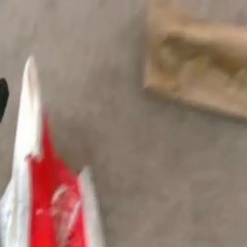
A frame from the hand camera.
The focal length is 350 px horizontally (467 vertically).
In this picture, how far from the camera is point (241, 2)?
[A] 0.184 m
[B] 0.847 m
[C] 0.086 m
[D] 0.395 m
D

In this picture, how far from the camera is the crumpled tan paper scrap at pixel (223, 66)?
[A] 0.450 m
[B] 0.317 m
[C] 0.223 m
B

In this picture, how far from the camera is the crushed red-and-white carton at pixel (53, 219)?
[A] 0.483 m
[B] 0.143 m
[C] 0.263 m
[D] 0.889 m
C

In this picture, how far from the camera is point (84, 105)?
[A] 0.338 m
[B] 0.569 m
A

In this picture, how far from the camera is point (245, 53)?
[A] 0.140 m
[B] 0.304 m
B

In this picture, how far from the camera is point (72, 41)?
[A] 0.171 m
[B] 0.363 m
B

